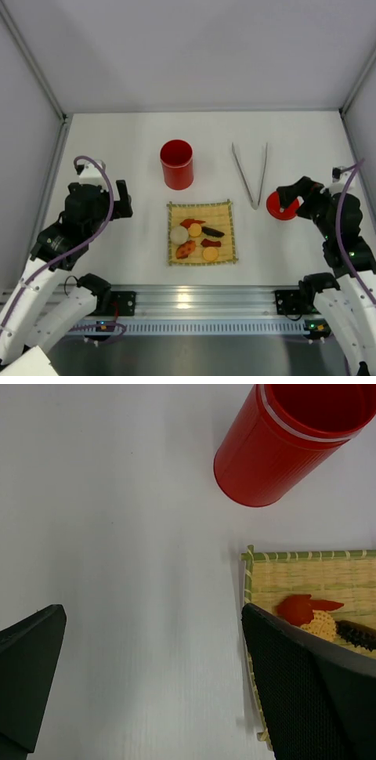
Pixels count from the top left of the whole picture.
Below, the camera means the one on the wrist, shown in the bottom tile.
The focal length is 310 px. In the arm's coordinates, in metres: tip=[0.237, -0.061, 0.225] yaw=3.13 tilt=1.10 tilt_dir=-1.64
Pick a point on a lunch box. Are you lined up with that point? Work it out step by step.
Lunch box: at (294, 439)
Spot straight below the gripper: (135, 630)
Gap right in the picture ≈ 0.132 m
Gap up in the picture ≈ 0.158 m
Picture right, in the arm's axes = (cos(yaw), sin(yaw)) = (cos(3.13), sin(3.13)) = (-1.000, 0.012)
Picture up, in the arm's axes = (-sin(yaw), cos(yaw)) = (-0.012, -1.000)
Move = gap right × picture right + gap up × picture up = 0.132 × (-1.000, 0.012) + 0.158 × (-0.012, -1.000) = (-0.134, -0.156) m
New position = tip + move = (0.237, -0.061) + (-0.134, -0.156) = (0.103, -0.217) m
Length of the move = √((-0.134)² + (-0.156)²) = 0.206 m
Lined up (within 0.02 m)? 0.206 ≥ 0.02, so no
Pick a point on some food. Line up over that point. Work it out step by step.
Food: at (302, 607)
Spot straight below the gripper: (135, 630)
Gap right in the picture ≈ 0.192 m
Gap up in the picture ≈ 0.025 m
Picture right, in the arm's axes = (cos(yaw), sin(yaw)) = (cos(3.13), sin(3.13)) = (-1.000, 0.012)
Picture up, in the arm's axes = (-sin(yaw), cos(yaw)) = (-0.012, -1.000)
Move = gap right × picture right + gap up × picture up = 0.192 × (-1.000, 0.012) + 0.025 × (-0.012, -1.000) = (-0.192, -0.023) m
New position = tip + move = (0.237, -0.061) + (-0.192, -0.023) = (0.045, -0.084) m
Length of the move = √((-0.192)² + (-0.023)²) = 0.193 m
Lined up to begin with (within 0.02 m)? 0.193 ≥ 0.02, so no
